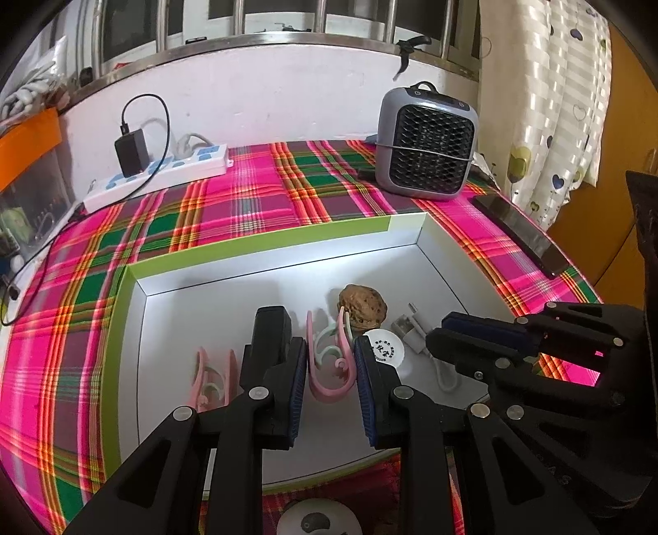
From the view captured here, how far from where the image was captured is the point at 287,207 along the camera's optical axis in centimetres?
25.8

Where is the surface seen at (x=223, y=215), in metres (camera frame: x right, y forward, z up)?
(-0.110, 0.243, 0.067)

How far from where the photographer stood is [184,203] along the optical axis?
0.259 m

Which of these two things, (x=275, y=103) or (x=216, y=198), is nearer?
(x=216, y=198)

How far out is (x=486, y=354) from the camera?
0.328 ft

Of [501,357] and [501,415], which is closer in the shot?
[501,415]

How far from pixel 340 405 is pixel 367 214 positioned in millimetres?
192

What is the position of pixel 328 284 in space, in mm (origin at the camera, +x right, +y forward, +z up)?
(0, 185, -3)

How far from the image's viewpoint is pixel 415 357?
0.489ft

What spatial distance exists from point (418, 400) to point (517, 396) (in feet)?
0.162

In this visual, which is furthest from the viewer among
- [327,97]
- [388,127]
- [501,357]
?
[327,97]

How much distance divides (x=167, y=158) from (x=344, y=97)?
0.331m

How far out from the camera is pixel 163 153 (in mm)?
353

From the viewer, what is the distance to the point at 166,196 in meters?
0.274

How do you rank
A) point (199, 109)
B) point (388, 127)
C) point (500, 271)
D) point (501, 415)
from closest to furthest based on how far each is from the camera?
point (501, 415) < point (500, 271) < point (388, 127) < point (199, 109)

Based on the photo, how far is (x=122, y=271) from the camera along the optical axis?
17.9cm

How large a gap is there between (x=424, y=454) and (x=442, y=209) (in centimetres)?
29.0

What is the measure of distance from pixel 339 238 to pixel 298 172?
0.183 metres

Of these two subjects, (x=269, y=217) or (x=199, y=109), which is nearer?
(x=269, y=217)

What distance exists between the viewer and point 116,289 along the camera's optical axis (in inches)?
6.53

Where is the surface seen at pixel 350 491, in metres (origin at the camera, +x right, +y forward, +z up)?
(0.011, 0.094, -0.107)

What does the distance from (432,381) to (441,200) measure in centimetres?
24.3

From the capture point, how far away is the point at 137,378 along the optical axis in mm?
119
